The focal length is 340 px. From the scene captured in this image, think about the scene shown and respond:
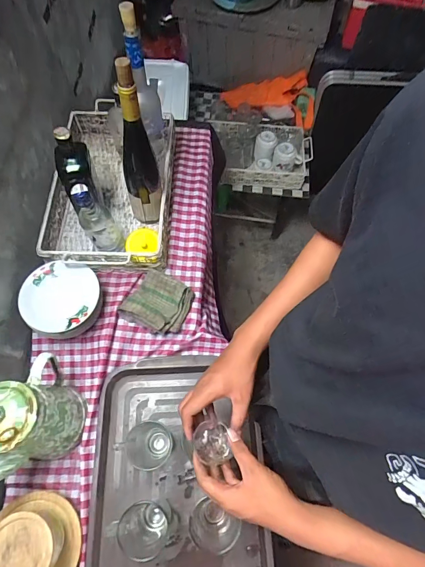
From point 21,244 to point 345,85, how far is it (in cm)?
127.9

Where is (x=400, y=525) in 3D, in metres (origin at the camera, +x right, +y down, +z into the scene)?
(0.161, 0.207, 0.294)

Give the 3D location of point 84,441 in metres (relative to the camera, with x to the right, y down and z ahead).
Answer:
(-0.236, 0.291, 0.633)

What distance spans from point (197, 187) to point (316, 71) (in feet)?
3.245

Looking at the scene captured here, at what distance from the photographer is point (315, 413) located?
34.5cm

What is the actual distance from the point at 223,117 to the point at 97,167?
0.793m

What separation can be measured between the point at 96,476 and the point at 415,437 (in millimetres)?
569

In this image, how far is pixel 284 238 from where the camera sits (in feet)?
5.765

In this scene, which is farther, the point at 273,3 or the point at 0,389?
the point at 273,3

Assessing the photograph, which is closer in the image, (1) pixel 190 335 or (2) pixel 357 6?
(1) pixel 190 335

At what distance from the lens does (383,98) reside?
134.6 centimetres

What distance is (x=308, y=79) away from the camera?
145.6 centimetres

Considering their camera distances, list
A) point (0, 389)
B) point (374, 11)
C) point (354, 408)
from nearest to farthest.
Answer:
point (354, 408) < point (0, 389) < point (374, 11)

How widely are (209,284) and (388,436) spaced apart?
60.4cm

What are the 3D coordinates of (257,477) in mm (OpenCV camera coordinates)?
(54, 234, 414)

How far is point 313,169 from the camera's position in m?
1.343

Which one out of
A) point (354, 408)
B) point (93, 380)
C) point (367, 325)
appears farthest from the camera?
point (93, 380)

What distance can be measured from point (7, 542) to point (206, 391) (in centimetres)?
37.1

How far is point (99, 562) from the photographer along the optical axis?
0.560 m

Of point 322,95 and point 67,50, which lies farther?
point 322,95

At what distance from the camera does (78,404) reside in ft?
2.125

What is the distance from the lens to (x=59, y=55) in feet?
2.859

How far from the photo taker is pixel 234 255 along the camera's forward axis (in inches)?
65.71
